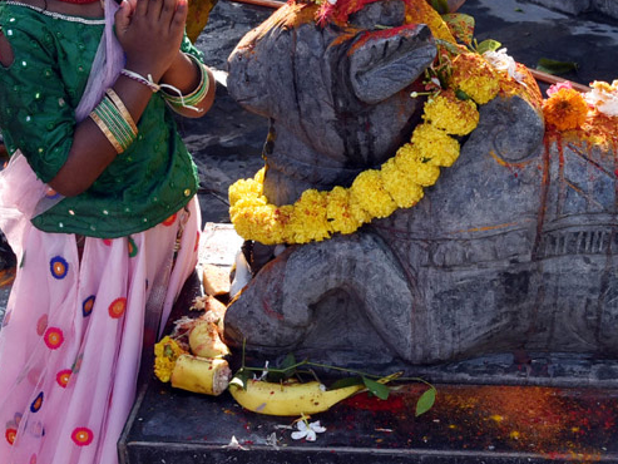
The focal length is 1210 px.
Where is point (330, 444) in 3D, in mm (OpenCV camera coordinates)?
(46, 473, 2713)

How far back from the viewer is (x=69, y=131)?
8.77ft

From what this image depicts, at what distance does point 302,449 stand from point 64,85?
98 cm

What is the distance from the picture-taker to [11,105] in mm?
2671

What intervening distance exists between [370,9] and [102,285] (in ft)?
2.99

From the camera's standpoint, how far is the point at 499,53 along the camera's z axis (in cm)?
297

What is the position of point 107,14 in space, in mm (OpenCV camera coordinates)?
(-468, -504, 2795)

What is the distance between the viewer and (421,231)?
277cm

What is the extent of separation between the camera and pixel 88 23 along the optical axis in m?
2.76

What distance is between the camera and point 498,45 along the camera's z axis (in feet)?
9.62

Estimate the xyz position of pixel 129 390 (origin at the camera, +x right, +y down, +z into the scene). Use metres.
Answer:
(-0.44, 0.39, 2.97)

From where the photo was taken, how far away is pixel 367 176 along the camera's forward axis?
2.76 meters

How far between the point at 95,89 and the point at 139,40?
158 mm

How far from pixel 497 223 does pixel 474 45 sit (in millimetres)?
454

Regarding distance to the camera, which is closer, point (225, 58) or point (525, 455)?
point (525, 455)

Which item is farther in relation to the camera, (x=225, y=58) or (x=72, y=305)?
(x=225, y=58)

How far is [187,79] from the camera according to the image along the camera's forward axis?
2.93 m

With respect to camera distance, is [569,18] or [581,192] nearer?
[581,192]

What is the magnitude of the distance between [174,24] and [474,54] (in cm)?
68

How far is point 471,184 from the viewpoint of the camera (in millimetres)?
2727

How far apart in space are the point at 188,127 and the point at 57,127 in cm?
350
